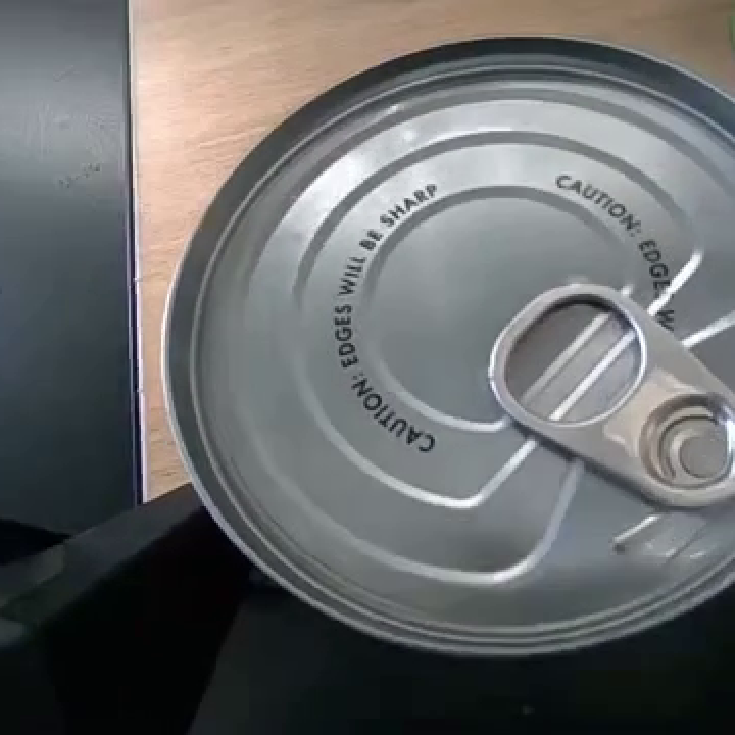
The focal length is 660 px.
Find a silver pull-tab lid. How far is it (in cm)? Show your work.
Position in the image: (670, 439)
Edges: (592, 462), (668, 332)
Size in the image = sqrt((668 - 592)^2 + (462 - 332)^2) = 151 px
True size ≈ 2.2 cm
Depth = focal length * true size / size in the image = 660 * 2.2 / 151 = 9.6 cm
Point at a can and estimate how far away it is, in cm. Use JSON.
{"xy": [515, 325], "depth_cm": 10.0}
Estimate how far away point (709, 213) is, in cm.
10.4
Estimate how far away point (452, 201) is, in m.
0.107
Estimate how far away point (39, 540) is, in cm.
15.7
